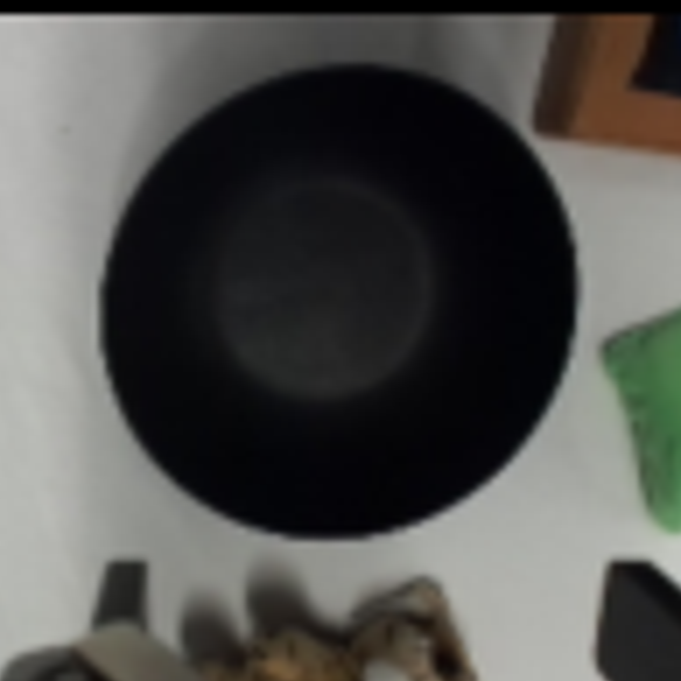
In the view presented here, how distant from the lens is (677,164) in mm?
395

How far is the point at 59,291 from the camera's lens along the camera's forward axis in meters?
0.366

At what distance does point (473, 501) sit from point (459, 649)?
0.070 m

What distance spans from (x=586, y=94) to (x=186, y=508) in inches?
9.33

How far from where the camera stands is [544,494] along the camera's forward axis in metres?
0.415

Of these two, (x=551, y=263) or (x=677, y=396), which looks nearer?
(x=551, y=263)

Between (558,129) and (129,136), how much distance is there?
17.0 cm

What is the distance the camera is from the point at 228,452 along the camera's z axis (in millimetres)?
353

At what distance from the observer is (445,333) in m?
0.387

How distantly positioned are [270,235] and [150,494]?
13.1 cm

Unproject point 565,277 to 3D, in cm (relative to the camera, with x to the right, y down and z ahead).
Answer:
(8.1, -2.2, 33.8)

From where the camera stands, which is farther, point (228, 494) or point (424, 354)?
point (424, 354)

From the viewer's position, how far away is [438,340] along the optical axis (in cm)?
38.8

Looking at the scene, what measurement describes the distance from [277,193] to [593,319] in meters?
0.151

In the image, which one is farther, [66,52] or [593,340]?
[593,340]

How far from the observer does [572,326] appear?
338mm

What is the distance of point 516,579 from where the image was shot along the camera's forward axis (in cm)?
42.2

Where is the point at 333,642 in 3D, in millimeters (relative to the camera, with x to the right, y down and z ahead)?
(-3, 151, 414)

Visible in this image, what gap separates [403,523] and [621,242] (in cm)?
15.8

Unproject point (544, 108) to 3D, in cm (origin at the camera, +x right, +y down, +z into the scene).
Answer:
(7.9, -9.1, 37.5)

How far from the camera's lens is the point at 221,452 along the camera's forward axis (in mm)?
351
